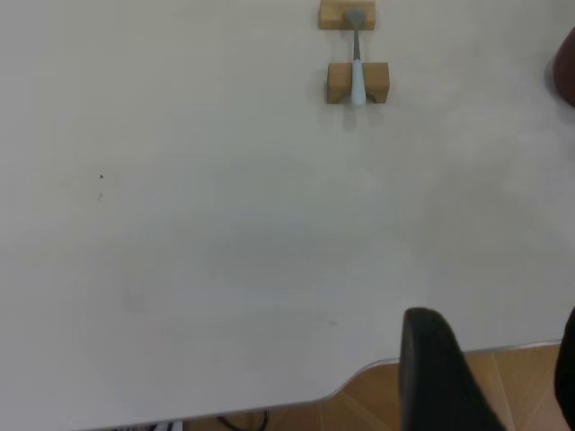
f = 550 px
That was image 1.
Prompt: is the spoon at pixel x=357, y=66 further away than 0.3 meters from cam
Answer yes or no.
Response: Yes.

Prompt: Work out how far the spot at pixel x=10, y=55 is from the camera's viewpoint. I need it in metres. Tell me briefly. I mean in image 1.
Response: I'd say 0.614 meters.

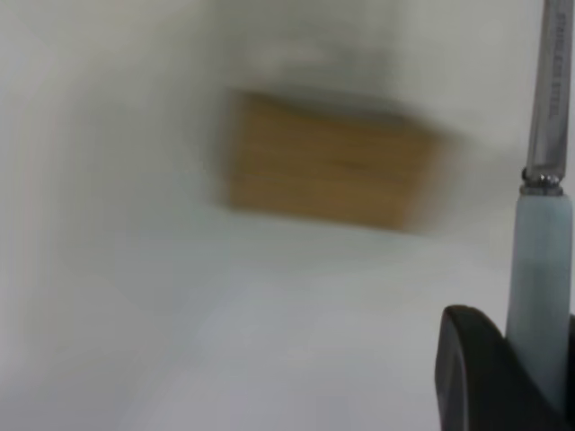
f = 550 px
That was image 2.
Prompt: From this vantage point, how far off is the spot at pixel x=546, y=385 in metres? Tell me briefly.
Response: 0.104 meters or so.

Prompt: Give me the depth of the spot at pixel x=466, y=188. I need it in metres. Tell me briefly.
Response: That's 0.193 meters.

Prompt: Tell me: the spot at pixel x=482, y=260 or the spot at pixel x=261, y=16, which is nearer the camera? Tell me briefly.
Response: The spot at pixel x=261, y=16 is closest.

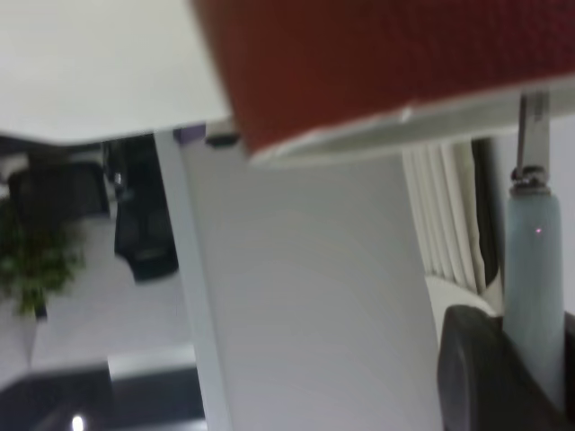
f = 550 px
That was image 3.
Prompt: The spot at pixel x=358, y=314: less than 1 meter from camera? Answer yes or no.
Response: No.

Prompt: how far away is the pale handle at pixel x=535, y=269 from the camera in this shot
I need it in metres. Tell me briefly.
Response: It's about 0.106 meters away.

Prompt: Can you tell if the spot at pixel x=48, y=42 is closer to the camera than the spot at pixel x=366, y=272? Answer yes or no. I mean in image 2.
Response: Yes.

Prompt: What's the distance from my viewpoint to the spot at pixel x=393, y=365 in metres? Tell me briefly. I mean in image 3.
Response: 1.445 meters, roughly.

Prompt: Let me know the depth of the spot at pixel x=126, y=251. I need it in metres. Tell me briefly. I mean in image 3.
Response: Maybe 3.173 meters.

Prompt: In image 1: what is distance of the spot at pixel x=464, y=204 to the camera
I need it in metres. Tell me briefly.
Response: Somewhere near 0.526 meters.

